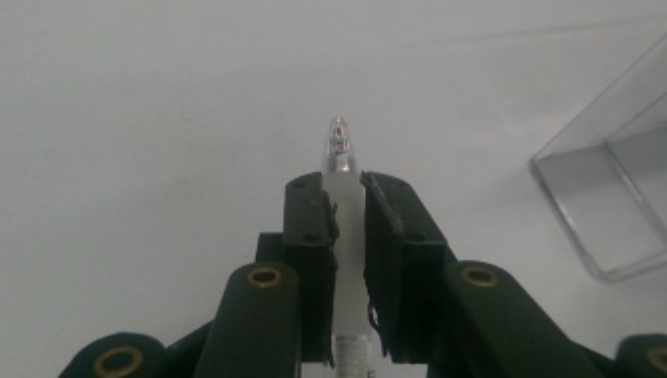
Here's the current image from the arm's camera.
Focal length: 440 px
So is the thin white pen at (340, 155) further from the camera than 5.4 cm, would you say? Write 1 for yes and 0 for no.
1
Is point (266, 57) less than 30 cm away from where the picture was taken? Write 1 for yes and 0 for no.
1
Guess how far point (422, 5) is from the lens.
23.8 cm
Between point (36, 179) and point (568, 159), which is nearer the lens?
Point (36, 179)
